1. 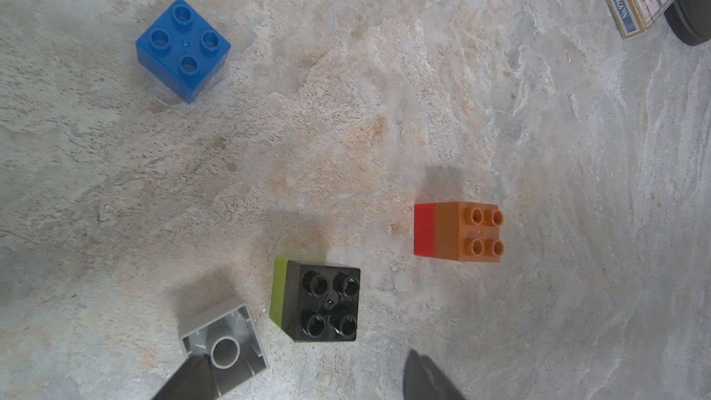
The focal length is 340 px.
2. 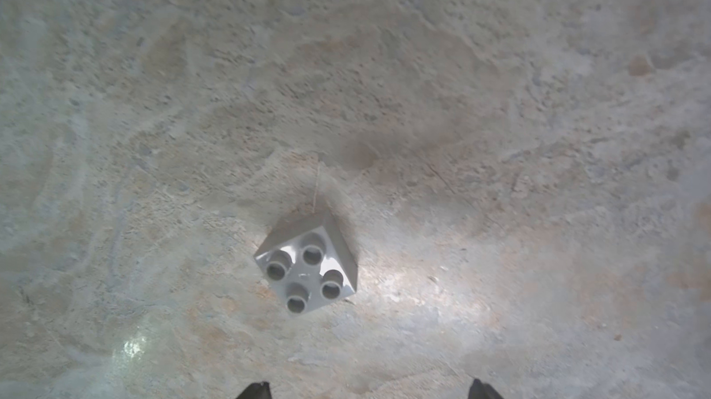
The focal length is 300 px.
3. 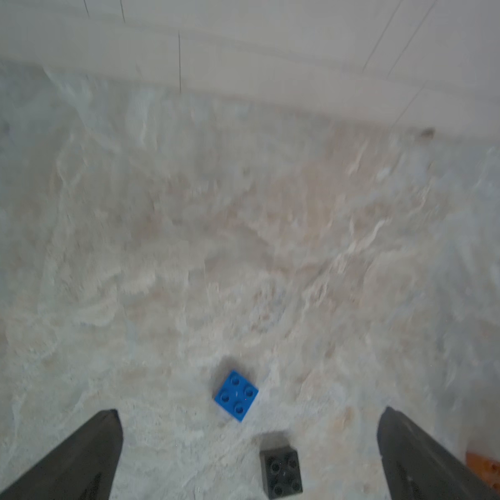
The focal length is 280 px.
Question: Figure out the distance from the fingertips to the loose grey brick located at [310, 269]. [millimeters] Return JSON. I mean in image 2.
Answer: {"result_mm": 47}

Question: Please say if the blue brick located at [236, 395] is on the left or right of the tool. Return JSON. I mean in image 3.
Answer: {"result": "left"}

